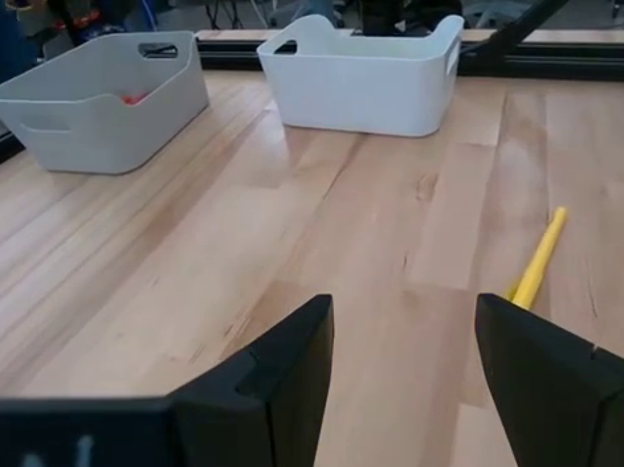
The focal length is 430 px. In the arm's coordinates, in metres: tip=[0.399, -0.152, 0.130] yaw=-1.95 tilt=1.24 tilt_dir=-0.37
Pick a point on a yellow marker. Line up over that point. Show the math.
Yellow marker: pixel (538, 258)
Spot straight below the gripper: below the picture
Gap right in the picture: about 0.101 m
Gap up in the picture: about 0.147 m
Picture right, in the arm's axes = (cos(yaw), sin(yaw)) = (cos(-1.95), sin(-1.95)) = (-0.370, -0.929)
Picture up, in the arm's axes = (-sin(yaw), cos(yaw)) = (0.929, -0.370)
Move = gap right * picture right + gap up * picture up = 0.101 * (-0.370, -0.929) + 0.147 * (0.929, -0.370) = (0.099, -0.148) m
New position = tip + move = (0.399, -0.152) + (0.099, -0.148) = (0.498, -0.300) m
Distance to move = sqrt(0.099^2 + (-0.148)^2) = 0.178 m
Lined up to begin with (within 0.02 m)? 0.178 >= 0.02, so no
